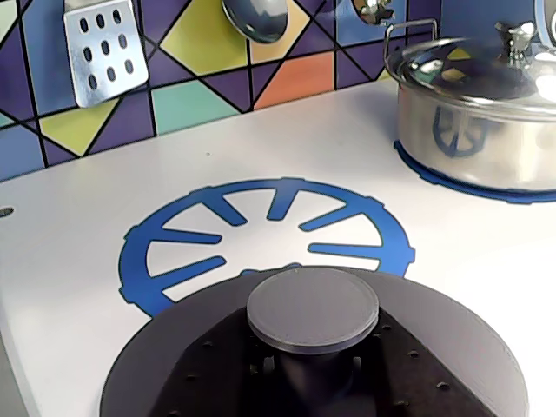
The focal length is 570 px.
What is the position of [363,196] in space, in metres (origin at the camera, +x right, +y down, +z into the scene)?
(0.026, -0.004, 0.222)

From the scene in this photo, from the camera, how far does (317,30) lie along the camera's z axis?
1.034 feet

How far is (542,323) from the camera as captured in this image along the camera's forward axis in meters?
0.149

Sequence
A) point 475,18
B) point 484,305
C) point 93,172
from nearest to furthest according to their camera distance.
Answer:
point 484,305 < point 93,172 < point 475,18

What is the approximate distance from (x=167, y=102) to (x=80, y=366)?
6.69 inches

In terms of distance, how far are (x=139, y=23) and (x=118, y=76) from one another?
29 mm

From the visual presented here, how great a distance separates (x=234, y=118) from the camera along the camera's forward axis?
0.310m

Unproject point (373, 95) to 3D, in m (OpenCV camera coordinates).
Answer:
(0.045, -0.065, 0.336)

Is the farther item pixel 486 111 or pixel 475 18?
pixel 475 18

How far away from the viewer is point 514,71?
0.219 m

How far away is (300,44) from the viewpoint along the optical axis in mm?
313

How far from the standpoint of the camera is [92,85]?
0.243 m

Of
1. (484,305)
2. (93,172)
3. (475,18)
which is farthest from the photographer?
(475,18)

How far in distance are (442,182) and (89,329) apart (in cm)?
14.7

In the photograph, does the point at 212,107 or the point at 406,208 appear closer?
the point at 406,208

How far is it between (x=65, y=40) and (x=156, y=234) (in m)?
0.104

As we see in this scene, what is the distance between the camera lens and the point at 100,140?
0.890 feet

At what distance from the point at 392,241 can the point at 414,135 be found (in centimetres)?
6.6

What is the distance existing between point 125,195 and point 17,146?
0.063m

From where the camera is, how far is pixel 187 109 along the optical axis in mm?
291

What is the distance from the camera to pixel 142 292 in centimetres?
17.0

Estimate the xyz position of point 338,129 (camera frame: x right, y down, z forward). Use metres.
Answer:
(0.020, -0.038, 0.288)
